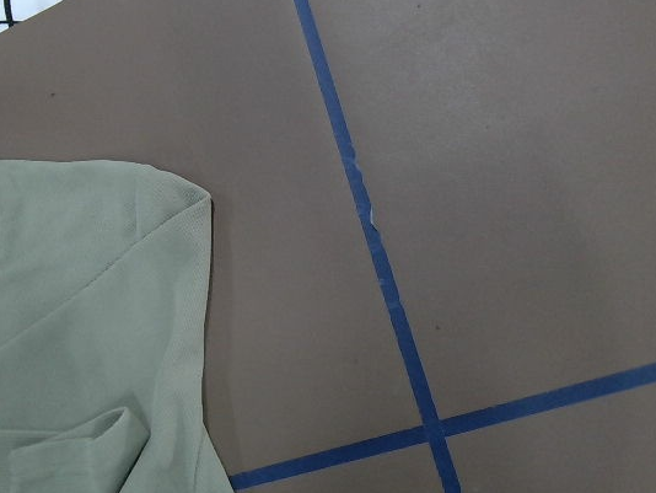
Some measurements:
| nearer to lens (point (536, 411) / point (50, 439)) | Point (536, 411) |
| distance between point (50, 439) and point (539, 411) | 32.8 cm |
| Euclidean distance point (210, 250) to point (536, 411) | 22.9 cm |
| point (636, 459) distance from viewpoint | 31.3 cm |
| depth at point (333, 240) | 37.5 cm |
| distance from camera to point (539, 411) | 32.8 cm |
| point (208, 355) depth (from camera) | 38.3 cm |
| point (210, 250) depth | 39.2 cm |
